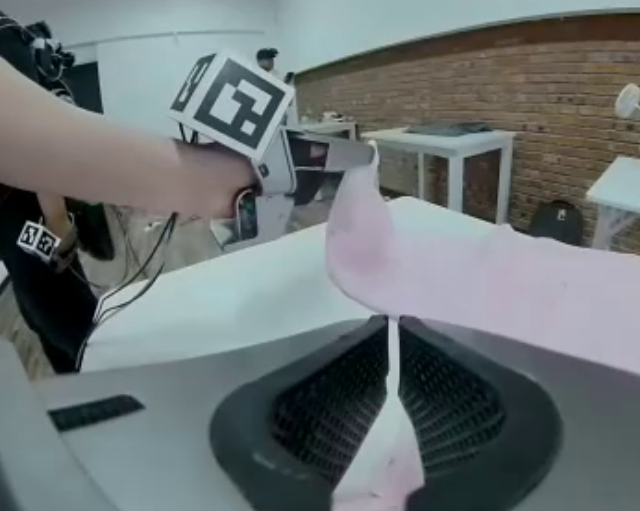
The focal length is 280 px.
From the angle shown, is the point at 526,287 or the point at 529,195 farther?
the point at 529,195

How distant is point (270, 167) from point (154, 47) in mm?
4169

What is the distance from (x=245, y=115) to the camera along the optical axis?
188mm

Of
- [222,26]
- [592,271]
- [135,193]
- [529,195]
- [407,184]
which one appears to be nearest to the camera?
[135,193]

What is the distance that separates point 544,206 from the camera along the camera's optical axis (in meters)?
1.296

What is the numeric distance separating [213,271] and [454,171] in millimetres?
1132

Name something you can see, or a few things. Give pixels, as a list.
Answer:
- sleeve (356, 234)

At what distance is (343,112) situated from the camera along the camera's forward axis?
9.230ft

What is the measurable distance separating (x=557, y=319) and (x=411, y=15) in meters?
2.166

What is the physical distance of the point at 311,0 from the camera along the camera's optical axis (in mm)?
2364

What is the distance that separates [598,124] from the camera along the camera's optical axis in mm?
862

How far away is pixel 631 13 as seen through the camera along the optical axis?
44.0 centimetres

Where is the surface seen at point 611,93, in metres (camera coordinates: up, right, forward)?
(0.721, 1.395, 0.731)

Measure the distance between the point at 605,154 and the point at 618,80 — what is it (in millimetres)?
399

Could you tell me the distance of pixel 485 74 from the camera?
129.3cm

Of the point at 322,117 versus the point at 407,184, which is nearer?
the point at 407,184

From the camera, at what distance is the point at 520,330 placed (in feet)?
0.734

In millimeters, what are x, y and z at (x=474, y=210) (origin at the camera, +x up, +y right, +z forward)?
(298, 1123, 1828)
